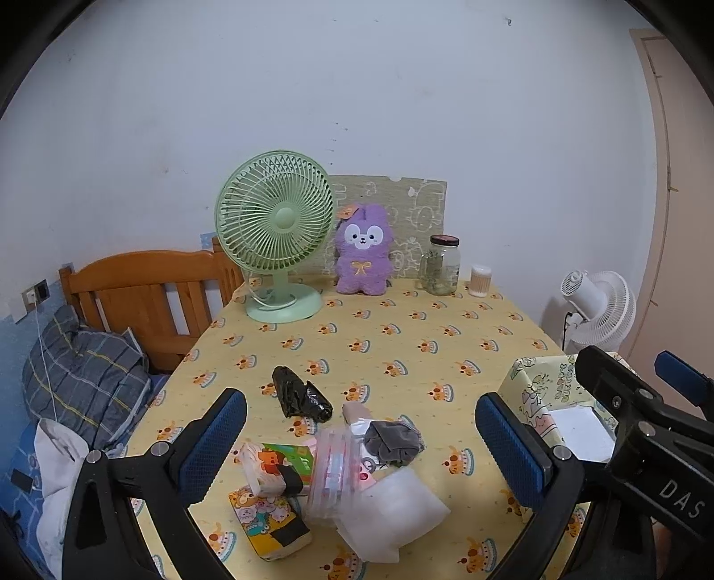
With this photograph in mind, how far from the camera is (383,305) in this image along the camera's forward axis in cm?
60.7

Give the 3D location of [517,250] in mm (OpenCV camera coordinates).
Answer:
(483, -190, 730)

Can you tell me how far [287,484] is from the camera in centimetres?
19.5

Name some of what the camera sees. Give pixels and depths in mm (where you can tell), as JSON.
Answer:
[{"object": "cotton-swab tub", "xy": [481, 280], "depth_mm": 645}, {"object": "black rolled plastic bag", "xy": [301, 398], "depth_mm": 291}, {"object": "white foam bag", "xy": [388, 513], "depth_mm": 188}, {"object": "clear pink-striped pouch", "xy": [333, 473]}, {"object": "glass jar", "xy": [442, 266]}, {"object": "grey cloth", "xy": [393, 442], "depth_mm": 235}]

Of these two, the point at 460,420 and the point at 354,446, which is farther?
the point at 460,420

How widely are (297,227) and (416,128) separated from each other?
0.44 m

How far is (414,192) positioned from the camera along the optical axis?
0.66m

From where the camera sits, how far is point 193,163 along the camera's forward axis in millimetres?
579

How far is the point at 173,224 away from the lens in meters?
0.65

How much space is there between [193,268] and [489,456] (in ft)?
2.68

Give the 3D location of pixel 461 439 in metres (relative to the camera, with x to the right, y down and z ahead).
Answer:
(0.119, 0.150, 0.284)

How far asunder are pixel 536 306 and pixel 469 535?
2.805ft

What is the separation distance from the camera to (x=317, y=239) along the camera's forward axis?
491 millimetres

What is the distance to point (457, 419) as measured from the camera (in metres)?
0.31

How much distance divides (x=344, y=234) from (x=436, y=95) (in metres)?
0.46

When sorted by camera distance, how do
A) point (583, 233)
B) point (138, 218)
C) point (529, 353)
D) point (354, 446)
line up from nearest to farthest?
point (354, 446)
point (529, 353)
point (138, 218)
point (583, 233)

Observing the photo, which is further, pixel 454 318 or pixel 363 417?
pixel 454 318

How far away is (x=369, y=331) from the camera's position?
0.51 metres
